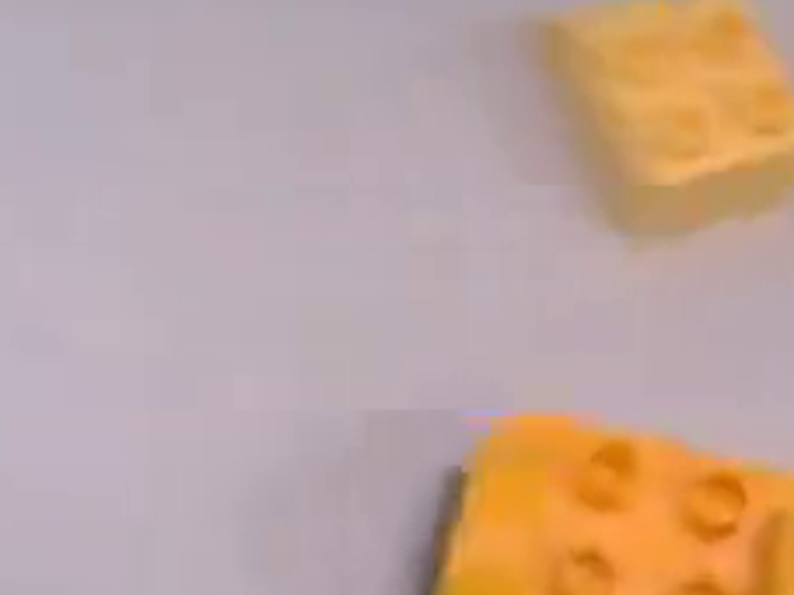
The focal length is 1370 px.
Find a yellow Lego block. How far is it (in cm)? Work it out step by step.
Pixel: (701, 124)
Endpoints: (588, 142), (782, 63)
Apparent size = √((782 - 588)² + (142 - 63)²) = 209 px
True size ≈ 3.7 cm
Distance = focal length · true size / apparent size = 1370 · 3.7 / 209 = 24.3 cm
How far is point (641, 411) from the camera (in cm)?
22.8
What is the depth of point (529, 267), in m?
0.24
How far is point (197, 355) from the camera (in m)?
0.22
